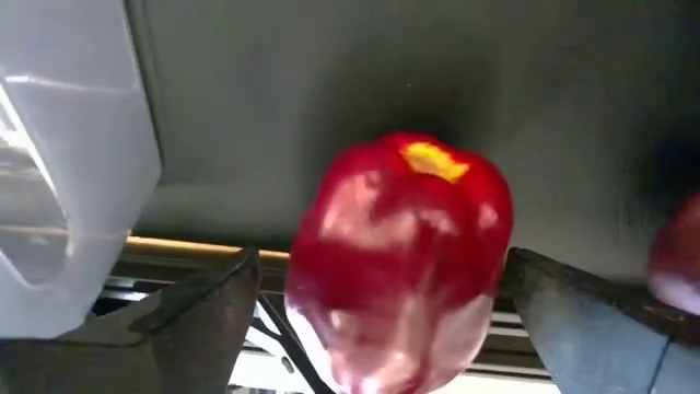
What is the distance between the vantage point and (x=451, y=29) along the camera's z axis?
10.7cm

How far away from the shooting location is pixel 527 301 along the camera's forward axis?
0.309 ft

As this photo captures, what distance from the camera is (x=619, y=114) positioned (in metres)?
0.120

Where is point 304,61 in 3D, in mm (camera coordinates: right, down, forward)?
(-16, -46, 119)

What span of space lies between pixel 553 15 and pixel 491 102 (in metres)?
0.030

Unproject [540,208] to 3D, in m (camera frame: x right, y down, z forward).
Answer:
(0.080, 0.004, 0.151)

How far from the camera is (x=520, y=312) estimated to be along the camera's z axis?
9.8 centimetres

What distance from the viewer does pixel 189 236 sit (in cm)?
17.8

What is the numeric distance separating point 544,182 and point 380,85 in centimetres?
7.7

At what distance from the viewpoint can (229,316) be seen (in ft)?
0.276

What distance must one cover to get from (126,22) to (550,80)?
0.444 feet

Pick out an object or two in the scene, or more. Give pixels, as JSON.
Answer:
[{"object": "red pepper", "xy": [400, 263]}]

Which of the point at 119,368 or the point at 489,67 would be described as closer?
the point at 119,368

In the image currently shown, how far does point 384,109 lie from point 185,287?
85mm

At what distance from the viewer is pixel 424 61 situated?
0.114 meters

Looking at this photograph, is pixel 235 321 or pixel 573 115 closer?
pixel 235 321

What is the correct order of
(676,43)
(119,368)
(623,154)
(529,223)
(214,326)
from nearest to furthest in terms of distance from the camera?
(119,368) < (214,326) < (676,43) < (623,154) < (529,223)

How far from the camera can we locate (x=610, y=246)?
0.164 m
